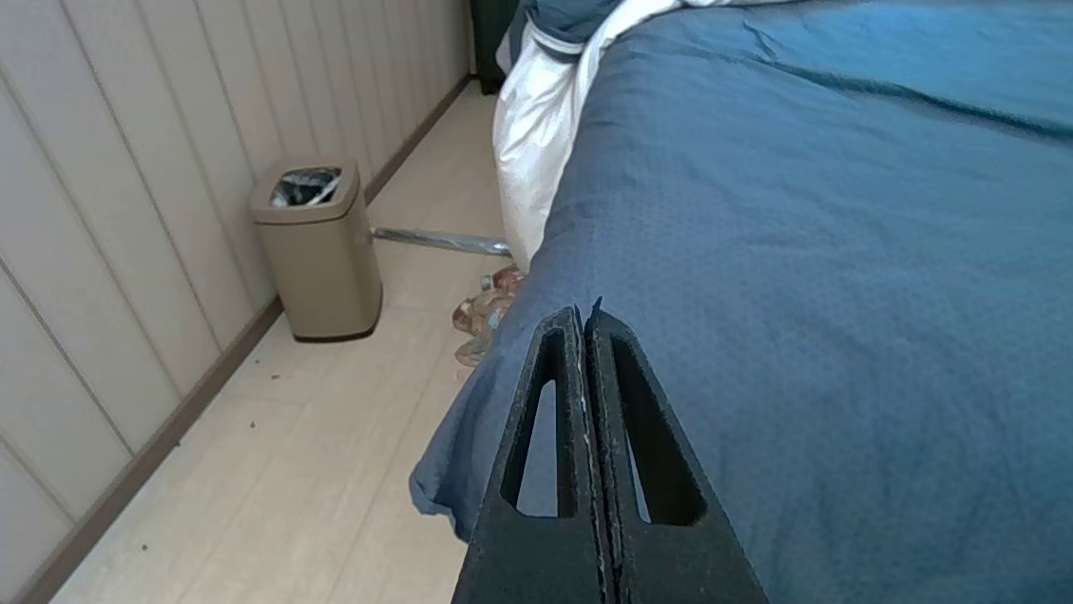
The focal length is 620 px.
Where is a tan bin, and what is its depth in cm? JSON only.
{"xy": [317, 251], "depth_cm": 95.7}
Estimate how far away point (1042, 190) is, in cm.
41.5
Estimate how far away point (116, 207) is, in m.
0.766
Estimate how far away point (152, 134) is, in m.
0.808
